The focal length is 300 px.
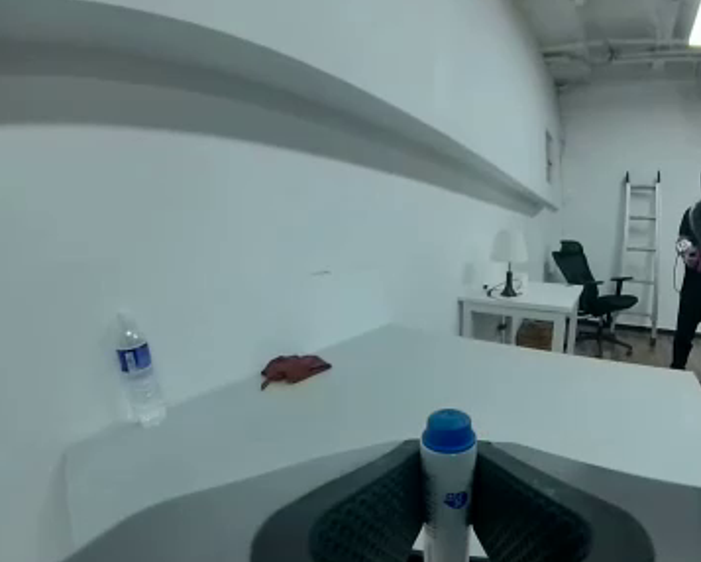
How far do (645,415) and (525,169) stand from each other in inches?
69.72

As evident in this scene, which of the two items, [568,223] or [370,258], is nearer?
[370,258]

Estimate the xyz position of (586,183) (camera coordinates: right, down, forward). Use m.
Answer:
(2.416, -1.110, 2.418)

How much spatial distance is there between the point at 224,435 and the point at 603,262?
3427 mm

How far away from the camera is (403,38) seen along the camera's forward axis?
730 mm

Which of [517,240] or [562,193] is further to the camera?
[562,193]

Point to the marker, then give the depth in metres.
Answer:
(446, 531), 0.083 metres

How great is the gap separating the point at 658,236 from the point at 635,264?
0.38m

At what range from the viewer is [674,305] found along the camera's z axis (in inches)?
72.01

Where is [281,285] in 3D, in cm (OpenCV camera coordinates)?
(-16.3, 1.1, 72.1)

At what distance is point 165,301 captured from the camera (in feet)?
1.78

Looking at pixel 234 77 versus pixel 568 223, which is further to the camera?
pixel 568 223

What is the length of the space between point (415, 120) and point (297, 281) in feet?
1.88

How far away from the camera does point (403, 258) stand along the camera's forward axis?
1.03 m

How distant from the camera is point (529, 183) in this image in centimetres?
172.4

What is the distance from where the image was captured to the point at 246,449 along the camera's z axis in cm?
42.7

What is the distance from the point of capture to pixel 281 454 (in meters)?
0.41

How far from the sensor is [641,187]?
6.492 ft
